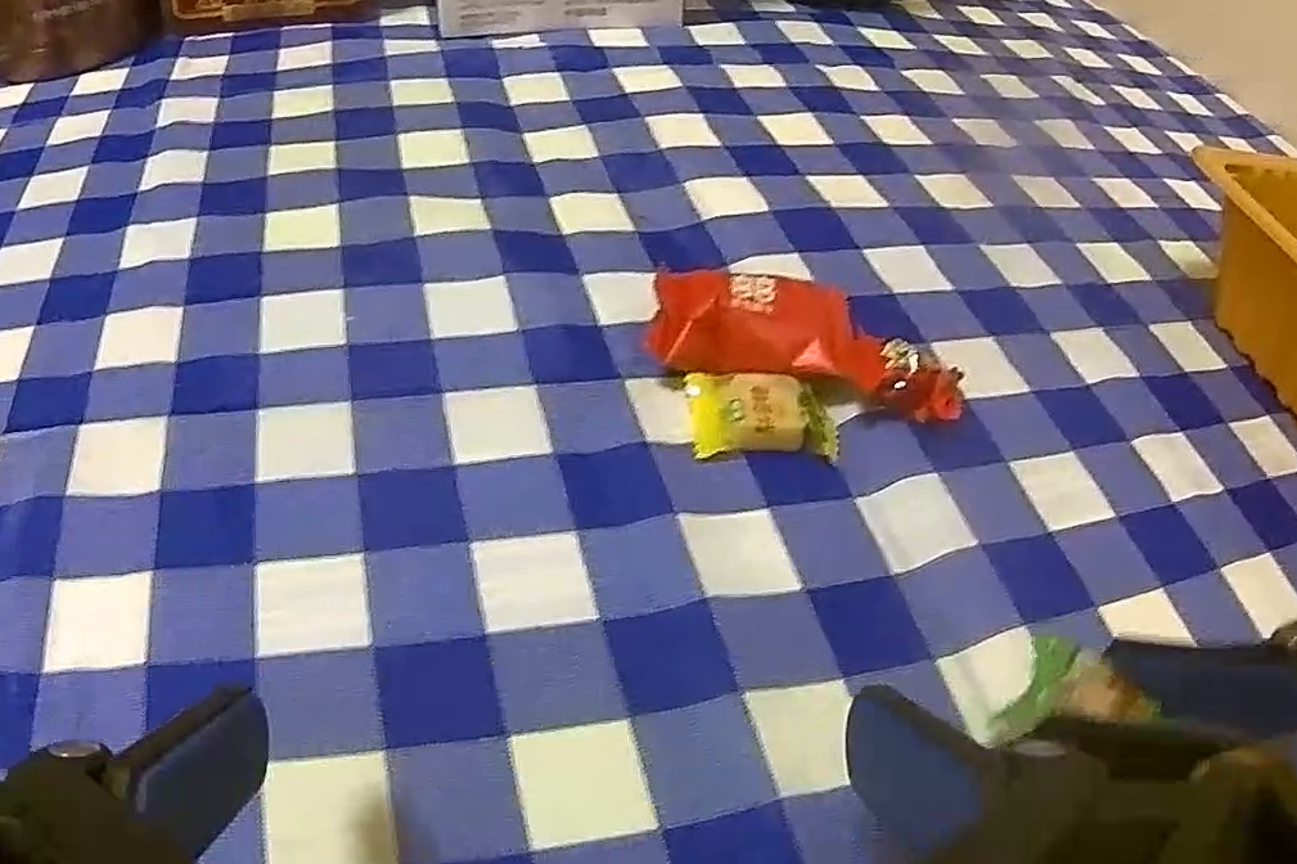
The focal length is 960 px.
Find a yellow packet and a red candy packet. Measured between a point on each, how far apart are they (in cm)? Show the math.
Yellow packet: pixel (737, 412), depth ≈ 27.3 cm
Red candy packet: pixel (715, 319), depth ≈ 28.4 cm
Offset across the image ≈ 2.9 cm
Depth offset = 28.4 - 27.3 = 1.1 cm
Distance = √(offset across the image² + depth offset²) = √(2.9² + 1.1²) = 3.1 cm
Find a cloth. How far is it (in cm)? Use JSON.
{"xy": [194, 365], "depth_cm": 28.4}
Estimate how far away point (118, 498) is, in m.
0.25
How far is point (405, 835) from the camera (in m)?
0.19
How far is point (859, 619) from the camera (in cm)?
23.4
